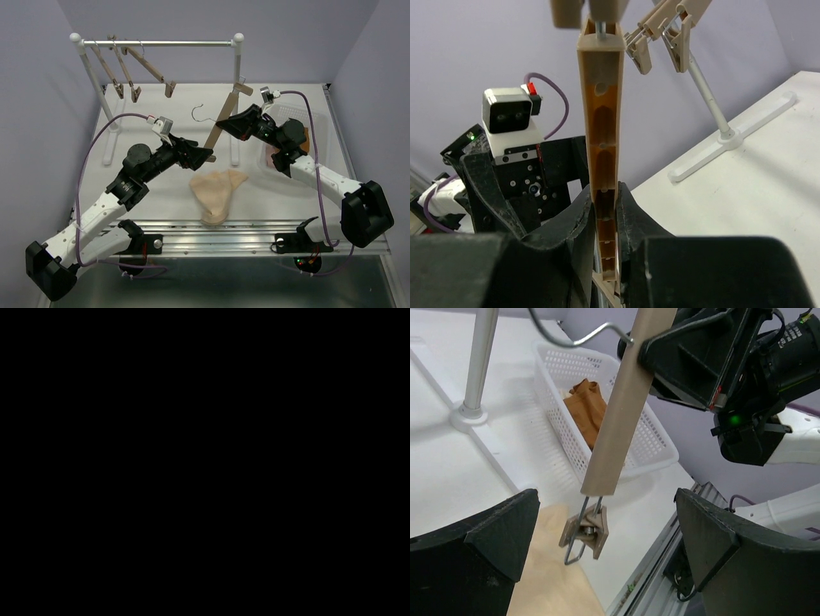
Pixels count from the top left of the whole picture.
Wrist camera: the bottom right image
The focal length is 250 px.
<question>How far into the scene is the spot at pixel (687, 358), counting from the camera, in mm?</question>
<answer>Looks like 170 millimetres.</answer>
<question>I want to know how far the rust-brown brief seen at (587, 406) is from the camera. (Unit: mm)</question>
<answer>575 millimetres, roughly.</answer>
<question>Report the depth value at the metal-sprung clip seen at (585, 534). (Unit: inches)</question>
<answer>About 7.0 inches.</answer>
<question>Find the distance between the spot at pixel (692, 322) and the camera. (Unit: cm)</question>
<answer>It's roughly 16.3 centimetres from the lens.</answer>
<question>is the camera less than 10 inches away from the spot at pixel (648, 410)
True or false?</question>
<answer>false</answer>
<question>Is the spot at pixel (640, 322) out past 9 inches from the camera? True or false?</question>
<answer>false</answer>
